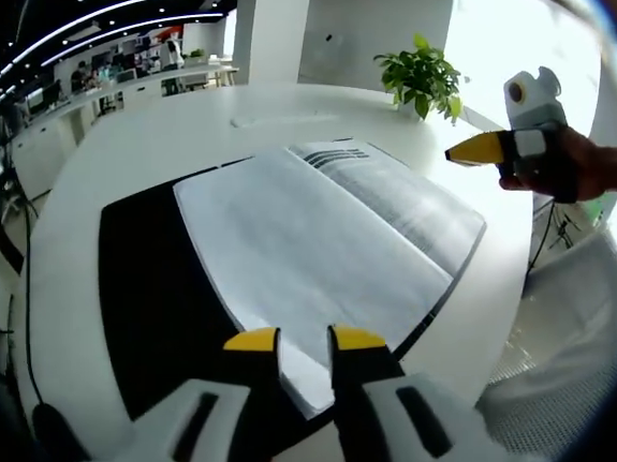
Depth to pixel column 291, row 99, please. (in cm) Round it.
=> About 67 cm
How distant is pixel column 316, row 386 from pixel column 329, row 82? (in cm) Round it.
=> About 355 cm
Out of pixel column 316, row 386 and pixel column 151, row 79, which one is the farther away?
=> Pixel column 151, row 79
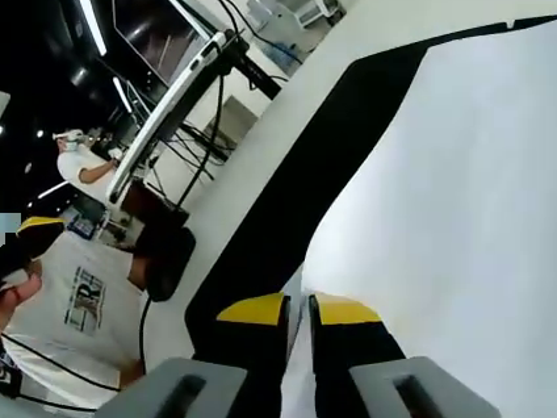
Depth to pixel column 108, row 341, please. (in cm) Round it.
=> About 45 cm
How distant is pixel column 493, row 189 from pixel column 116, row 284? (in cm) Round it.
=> About 72 cm
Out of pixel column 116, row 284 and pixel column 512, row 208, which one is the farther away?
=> Pixel column 116, row 284
